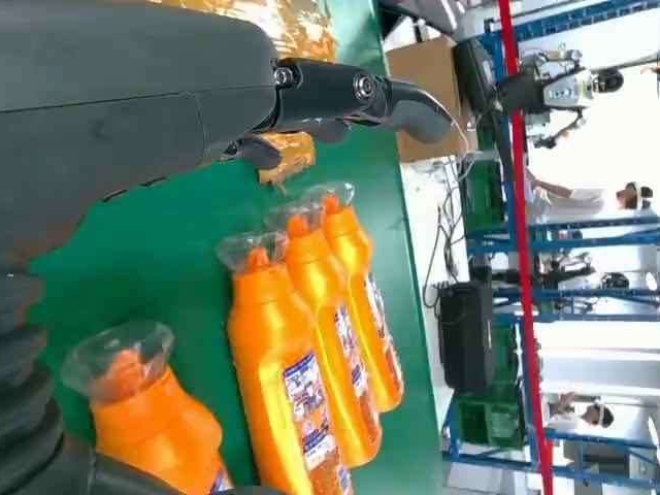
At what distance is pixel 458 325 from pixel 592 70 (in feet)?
14.171

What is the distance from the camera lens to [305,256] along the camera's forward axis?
0.409 meters

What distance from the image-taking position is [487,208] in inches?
109.97

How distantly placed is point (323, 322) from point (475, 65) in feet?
2.031

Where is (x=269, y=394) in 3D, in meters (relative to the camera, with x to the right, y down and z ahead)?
(-0.047, 0.114, 0.343)

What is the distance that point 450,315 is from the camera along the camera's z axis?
40.54 inches

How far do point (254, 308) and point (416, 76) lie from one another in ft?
2.065

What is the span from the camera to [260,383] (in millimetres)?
341

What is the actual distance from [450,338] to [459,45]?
632 millimetres

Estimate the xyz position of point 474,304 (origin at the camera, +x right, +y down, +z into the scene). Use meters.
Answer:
(0.343, 0.135, 1.035)

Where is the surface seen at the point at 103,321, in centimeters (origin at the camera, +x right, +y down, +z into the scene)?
(-15.0, 4.9, 29.6)

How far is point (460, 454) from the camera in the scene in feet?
10.870

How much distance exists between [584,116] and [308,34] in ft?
15.678

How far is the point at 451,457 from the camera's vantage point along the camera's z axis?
3.316m

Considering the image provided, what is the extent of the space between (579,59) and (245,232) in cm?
482.0

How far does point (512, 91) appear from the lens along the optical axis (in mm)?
1514

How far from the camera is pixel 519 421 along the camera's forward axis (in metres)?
3.036

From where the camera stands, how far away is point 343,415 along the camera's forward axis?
16.70 inches
